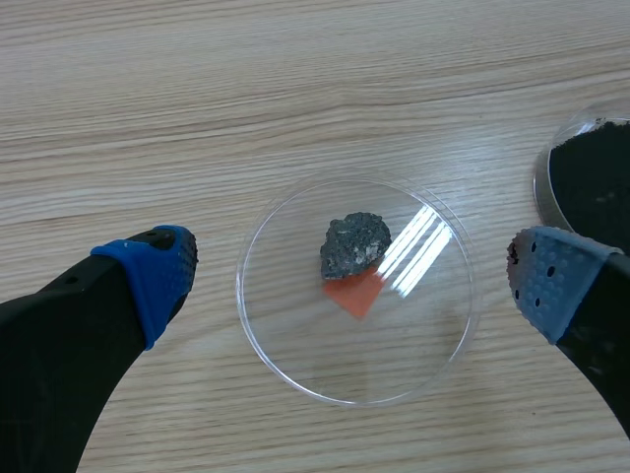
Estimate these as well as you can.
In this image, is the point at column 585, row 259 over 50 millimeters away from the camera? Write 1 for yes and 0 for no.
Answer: 1
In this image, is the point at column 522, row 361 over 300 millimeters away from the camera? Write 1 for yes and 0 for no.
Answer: 0
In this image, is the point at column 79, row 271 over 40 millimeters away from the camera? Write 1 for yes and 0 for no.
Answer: 1
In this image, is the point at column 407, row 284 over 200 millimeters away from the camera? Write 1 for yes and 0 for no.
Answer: 0
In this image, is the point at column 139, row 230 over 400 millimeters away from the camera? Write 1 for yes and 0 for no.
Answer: 0
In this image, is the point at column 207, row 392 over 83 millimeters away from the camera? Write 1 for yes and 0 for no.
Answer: 1
